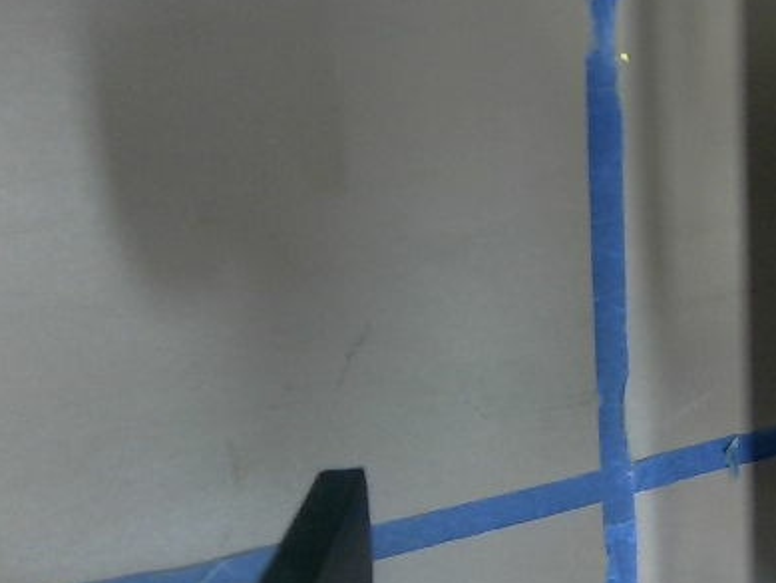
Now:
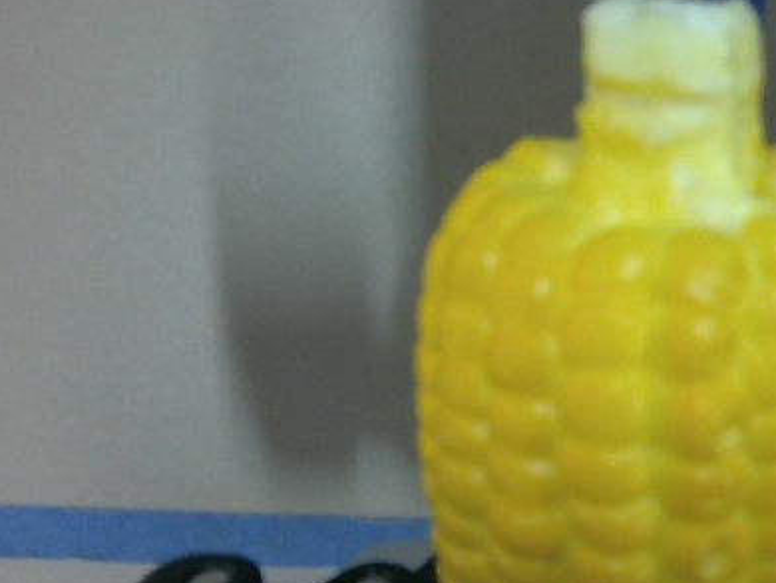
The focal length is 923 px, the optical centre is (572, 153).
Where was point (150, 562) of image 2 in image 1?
out of view
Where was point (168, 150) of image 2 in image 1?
out of view
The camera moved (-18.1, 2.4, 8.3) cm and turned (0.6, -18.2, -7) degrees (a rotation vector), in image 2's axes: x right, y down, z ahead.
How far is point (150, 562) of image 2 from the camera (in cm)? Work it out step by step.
In image 1: out of view, so can't triangulate
Depth by eye ≈ 15.9 cm
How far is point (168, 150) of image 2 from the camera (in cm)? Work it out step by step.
In image 1: out of view, so can't triangulate
Depth by eye ≈ 14.6 cm
